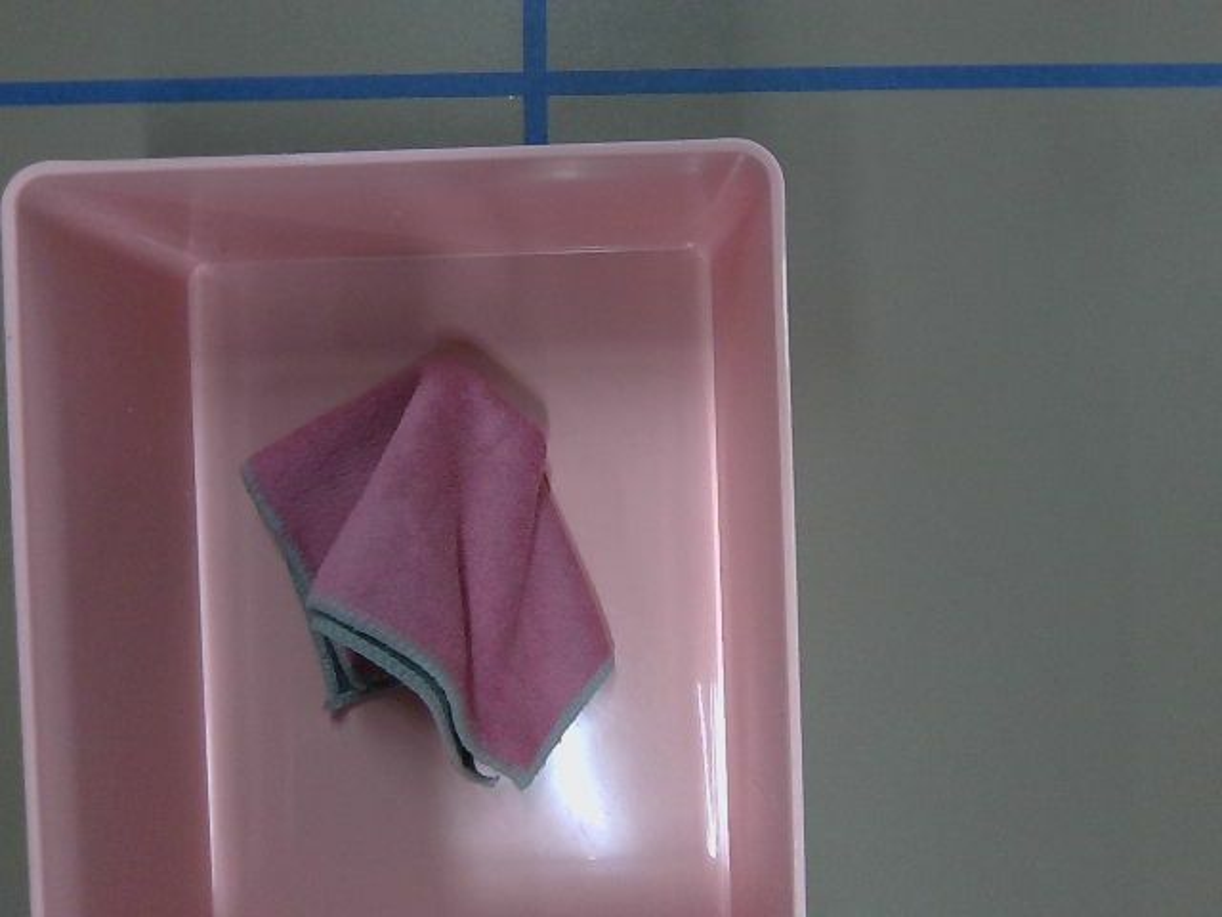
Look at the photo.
gripper opening for the pink cloth located at 405,505: 4.3 inches
the pink cloth located at 405,505 maximum length: 6.8 inches
true distance the pink cloth located at 405,505 to the pink bin located at 197,304: 5.4 inches
